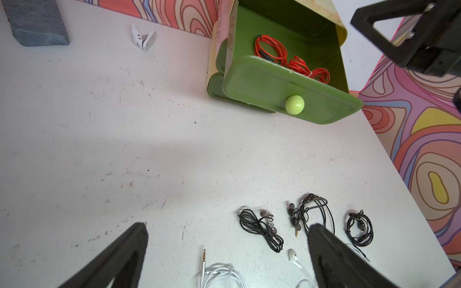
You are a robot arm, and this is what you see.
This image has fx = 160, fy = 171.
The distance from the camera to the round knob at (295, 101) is 0.21 m.
